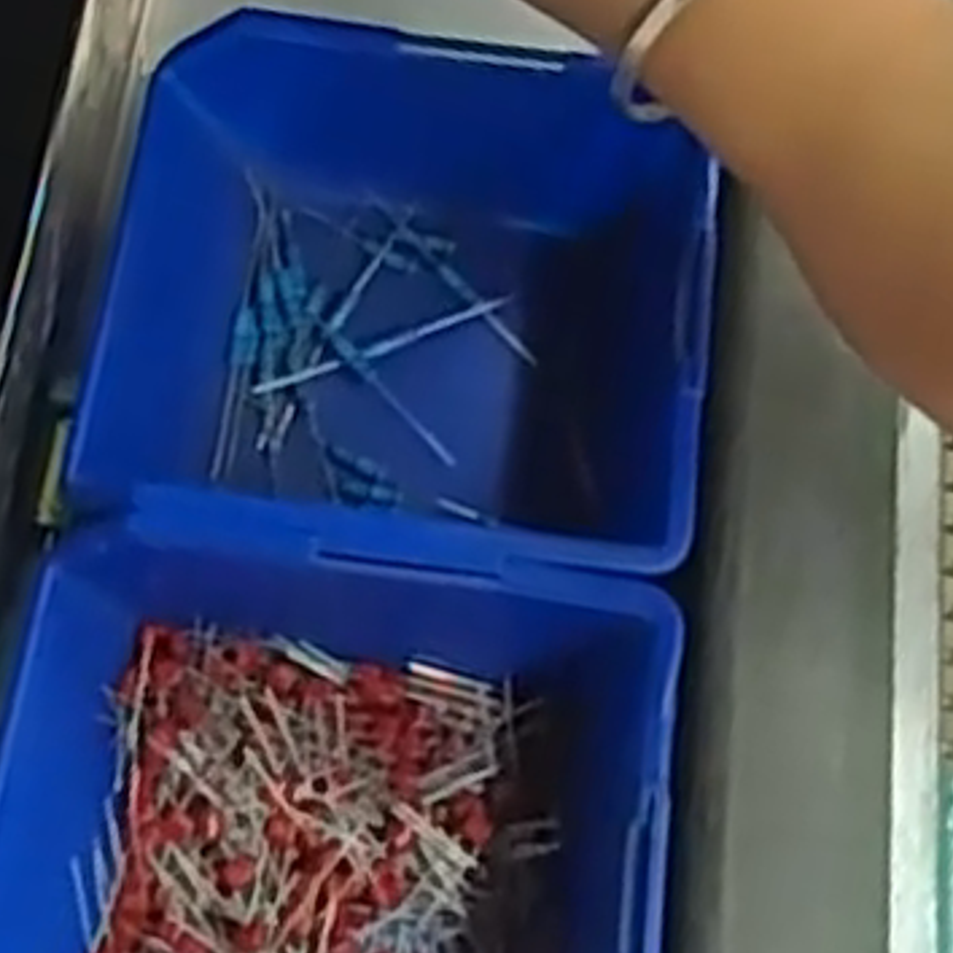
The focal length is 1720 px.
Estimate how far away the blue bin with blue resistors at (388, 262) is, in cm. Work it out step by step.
Edges: (106, 266), (711, 336)
Physical span ≈ 14.1 cm
Span in pixels = √((711 − 106)² + (336 − 266)²) = 609 px
Distance from the camera = focal length × physical span ÷ span in pixels = 1720 × 14.1 ÷ 609 = 39.8 cm
